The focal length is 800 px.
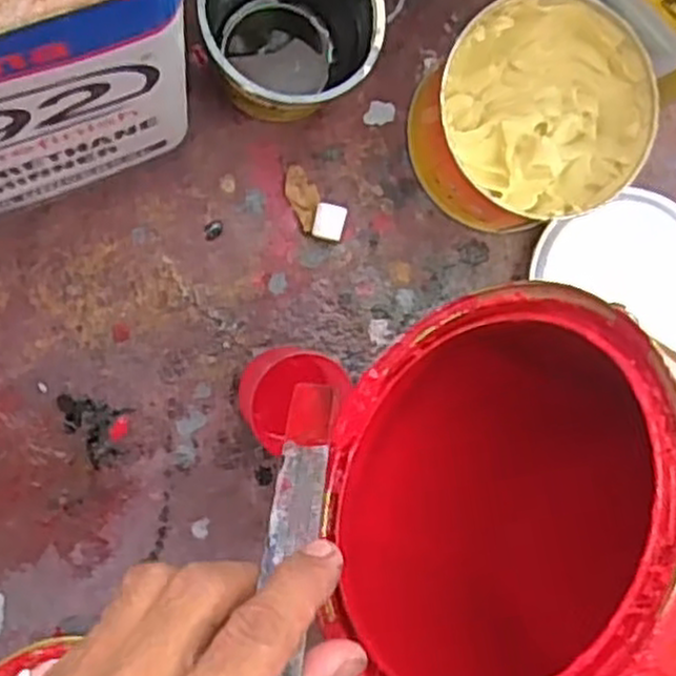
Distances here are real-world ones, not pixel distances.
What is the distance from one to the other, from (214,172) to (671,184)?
0.30 m

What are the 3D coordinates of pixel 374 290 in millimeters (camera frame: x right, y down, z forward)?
(23, -30, 504)

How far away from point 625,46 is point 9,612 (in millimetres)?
489

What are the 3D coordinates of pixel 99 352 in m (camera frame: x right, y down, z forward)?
(-0.143, 0.009, 0.473)

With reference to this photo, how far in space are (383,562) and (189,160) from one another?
0.886ft

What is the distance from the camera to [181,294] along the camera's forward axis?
0.48m

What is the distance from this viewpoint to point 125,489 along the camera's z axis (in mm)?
477

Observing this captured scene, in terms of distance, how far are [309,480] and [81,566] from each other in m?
0.22

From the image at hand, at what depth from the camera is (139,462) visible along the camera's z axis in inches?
18.85

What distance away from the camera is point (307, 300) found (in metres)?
0.49

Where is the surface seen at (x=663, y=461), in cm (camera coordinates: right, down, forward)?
(9.7, 3.7, 24.3)

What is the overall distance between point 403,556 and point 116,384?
0.708ft

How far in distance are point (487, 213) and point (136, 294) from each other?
21.6cm

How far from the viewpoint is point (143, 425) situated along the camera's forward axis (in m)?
0.48

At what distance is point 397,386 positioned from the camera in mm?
345

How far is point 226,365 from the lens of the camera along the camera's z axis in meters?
0.49

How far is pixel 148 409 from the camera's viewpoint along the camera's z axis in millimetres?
479

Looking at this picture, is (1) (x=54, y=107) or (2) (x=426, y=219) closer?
(1) (x=54, y=107)

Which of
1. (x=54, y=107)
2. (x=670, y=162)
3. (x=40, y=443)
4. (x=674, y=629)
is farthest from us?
(x=670, y=162)

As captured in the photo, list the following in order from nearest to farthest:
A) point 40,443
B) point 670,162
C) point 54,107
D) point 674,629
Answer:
point 674,629 < point 54,107 < point 40,443 < point 670,162

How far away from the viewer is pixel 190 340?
483 mm

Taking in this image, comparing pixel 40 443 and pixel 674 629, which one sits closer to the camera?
pixel 674 629

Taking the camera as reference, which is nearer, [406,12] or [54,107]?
[54,107]
